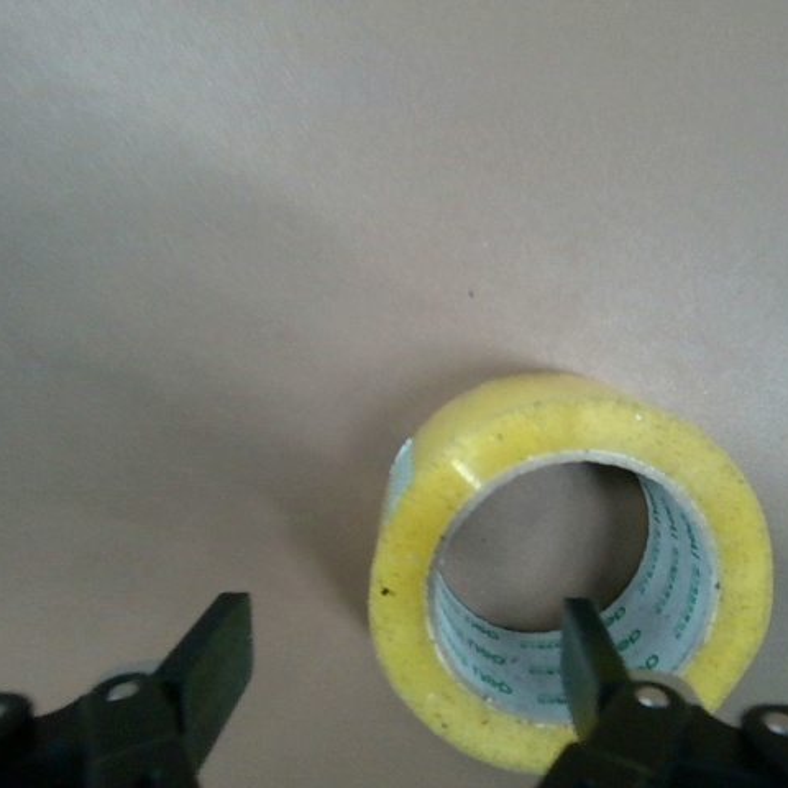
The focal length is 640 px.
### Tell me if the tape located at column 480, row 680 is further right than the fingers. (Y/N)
Y

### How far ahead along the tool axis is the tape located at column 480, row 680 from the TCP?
about 1.0cm

